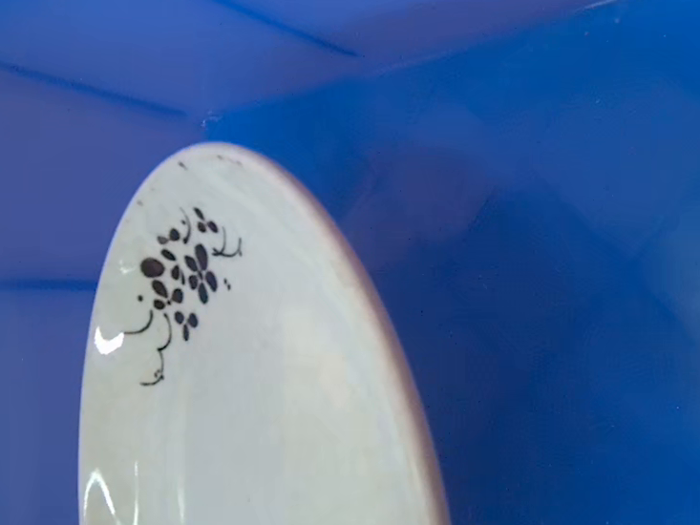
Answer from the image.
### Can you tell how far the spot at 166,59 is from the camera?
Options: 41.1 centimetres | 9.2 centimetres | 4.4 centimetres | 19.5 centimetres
19.5 centimetres

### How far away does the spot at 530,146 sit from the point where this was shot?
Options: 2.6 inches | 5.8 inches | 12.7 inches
5.8 inches

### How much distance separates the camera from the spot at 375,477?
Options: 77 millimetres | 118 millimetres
118 millimetres

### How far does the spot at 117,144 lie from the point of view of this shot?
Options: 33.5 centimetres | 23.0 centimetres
23.0 centimetres

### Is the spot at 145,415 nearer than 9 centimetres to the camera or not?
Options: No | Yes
No

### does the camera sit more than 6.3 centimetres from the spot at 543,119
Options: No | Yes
Yes

